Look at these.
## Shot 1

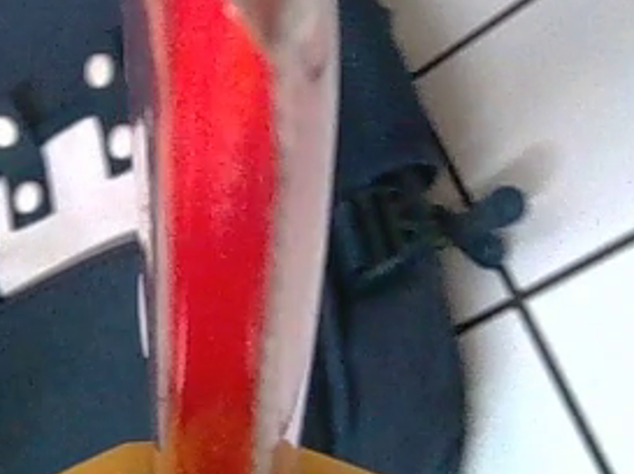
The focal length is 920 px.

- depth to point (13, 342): 14.6 inches
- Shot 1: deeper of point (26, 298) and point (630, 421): Point (26, 298)
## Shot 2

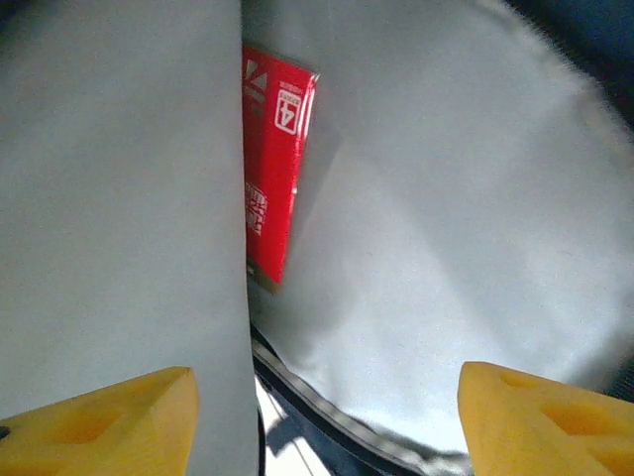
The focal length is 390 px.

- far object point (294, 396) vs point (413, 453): Point (294, 396)
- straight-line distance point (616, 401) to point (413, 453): 7.5 inches
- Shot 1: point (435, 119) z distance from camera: 14.5 inches
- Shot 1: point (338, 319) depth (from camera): 12.5 inches
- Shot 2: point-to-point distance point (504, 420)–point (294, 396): 9.2 inches
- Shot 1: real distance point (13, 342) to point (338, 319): 5.7 inches
